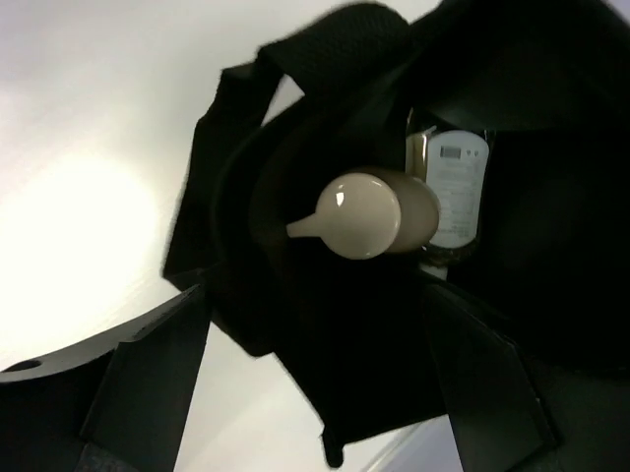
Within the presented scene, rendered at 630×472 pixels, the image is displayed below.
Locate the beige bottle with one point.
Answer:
(379, 214)

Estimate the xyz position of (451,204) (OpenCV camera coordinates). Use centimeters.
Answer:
(12.7, -3.5, 36.9)

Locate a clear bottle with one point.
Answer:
(455, 192)

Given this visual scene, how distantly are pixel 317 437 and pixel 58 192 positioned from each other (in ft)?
1.213

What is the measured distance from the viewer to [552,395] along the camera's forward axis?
0.064 meters

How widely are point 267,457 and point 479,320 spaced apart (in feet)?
1.354

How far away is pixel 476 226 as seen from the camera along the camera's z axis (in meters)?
0.375

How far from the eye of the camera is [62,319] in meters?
0.321

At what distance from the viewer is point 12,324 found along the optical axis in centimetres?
30.8

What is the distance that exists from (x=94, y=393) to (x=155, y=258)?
281 mm

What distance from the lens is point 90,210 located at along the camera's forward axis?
12.20 inches

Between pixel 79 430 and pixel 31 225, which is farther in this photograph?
pixel 31 225

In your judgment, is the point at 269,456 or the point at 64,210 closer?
the point at 64,210

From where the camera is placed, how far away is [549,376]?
0.065 meters

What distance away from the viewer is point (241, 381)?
1.301 feet

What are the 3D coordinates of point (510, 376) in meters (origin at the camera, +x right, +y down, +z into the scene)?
(0.039, 0.028, 0.078)

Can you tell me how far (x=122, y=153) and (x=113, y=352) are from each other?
10.65 inches

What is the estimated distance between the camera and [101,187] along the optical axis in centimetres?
30.9

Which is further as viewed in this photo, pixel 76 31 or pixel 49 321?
pixel 49 321
